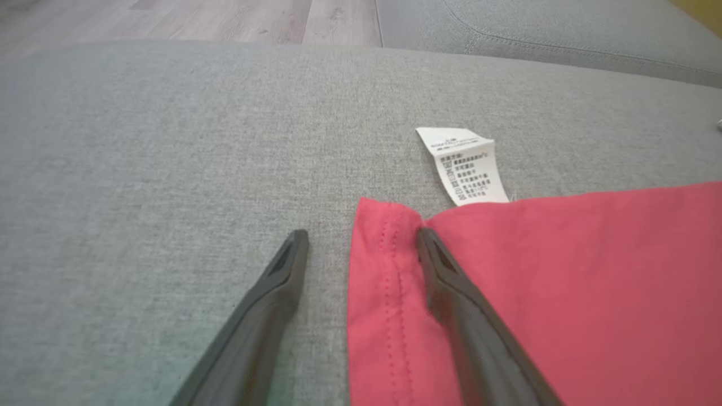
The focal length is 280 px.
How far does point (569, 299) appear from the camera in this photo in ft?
0.301

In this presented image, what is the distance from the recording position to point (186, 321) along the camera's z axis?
83 millimetres

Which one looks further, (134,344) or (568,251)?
(568,251)

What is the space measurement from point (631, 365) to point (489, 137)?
109 millimetres

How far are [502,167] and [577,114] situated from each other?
86mm

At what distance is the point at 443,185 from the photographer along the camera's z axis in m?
0.123

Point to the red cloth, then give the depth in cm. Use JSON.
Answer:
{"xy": [536, 293], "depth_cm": 9.2}

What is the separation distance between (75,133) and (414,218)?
170mm

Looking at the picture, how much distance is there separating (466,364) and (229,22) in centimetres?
129.1

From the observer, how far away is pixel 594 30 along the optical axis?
355 millimetres

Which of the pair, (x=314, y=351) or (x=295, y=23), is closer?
(x=314, y=351)

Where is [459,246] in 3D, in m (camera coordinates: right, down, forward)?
(0.036, 0.011, 0.102)

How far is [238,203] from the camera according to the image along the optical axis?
109 mm

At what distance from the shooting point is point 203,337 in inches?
3.18

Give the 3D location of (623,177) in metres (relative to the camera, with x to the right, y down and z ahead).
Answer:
(0.131, -0.020, 0.133)

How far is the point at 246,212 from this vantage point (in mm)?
107

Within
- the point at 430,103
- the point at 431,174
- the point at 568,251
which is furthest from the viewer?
the point at 430,103

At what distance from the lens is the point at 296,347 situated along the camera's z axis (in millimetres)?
81
